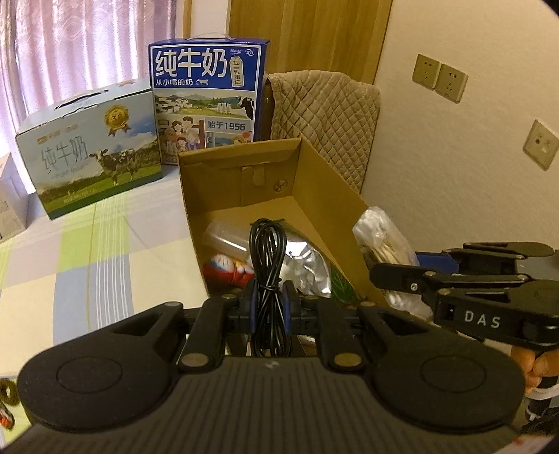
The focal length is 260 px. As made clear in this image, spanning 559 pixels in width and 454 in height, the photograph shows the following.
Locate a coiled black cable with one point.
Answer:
(267, 251)

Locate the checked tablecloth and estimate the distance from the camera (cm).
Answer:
[87,251], 36.2 cm

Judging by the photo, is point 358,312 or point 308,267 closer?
point 358,312

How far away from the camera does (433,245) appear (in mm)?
706

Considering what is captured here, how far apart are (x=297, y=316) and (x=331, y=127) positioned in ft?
2.278

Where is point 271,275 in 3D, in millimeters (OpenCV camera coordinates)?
(0, 32, 152)

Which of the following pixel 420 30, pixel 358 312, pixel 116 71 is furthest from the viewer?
pixel 116 71

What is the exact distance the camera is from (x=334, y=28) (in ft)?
1.767

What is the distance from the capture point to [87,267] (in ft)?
1.123

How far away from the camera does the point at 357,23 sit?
549 mm

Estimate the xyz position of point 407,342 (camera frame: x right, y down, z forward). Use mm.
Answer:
(39, 34, 61)

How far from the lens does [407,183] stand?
745mm

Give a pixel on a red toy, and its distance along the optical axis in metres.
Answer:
[227,271], 0.330 metres

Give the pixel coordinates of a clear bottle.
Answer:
(224, 238)

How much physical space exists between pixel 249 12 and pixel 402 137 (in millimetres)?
568

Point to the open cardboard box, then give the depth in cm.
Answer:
[328,196], 39.3 cm

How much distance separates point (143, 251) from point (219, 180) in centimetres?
17.1

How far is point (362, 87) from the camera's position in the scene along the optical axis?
67.0 centimetres

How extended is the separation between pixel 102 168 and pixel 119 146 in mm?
54

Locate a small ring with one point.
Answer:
[7, 391]

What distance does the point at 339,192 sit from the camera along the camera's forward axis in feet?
1.198

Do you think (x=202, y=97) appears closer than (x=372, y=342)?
No

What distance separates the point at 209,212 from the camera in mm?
459
